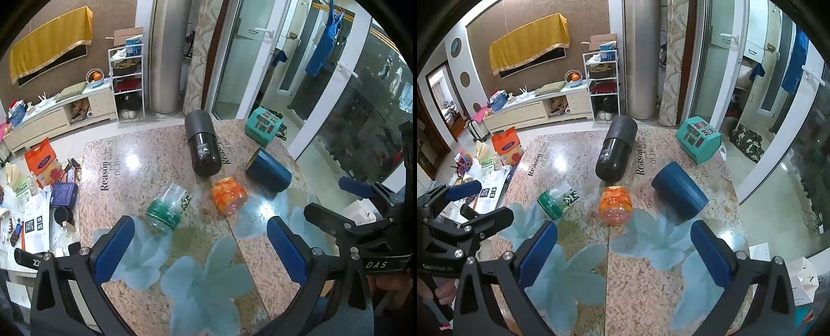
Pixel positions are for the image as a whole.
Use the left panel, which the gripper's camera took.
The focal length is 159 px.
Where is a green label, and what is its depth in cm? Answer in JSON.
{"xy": [168, 206], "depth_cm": 25.9}
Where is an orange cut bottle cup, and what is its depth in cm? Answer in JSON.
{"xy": [228, 195], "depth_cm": 29.5}
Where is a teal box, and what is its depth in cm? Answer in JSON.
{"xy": [263, 125], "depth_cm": 43.0}
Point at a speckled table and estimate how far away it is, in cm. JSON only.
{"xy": [144, 160], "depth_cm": 38.2}
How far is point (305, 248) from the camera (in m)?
0.067
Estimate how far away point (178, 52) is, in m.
1.168
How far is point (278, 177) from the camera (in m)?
0.355
